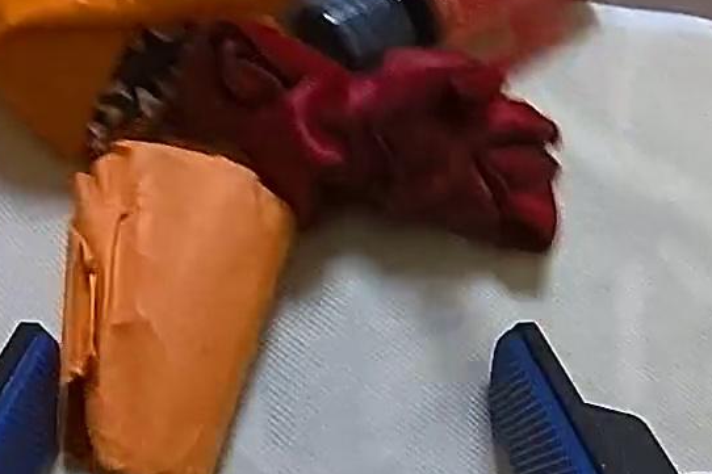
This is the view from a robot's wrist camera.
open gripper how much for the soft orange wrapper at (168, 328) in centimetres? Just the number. 2.9
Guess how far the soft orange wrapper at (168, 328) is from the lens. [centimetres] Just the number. 10.7
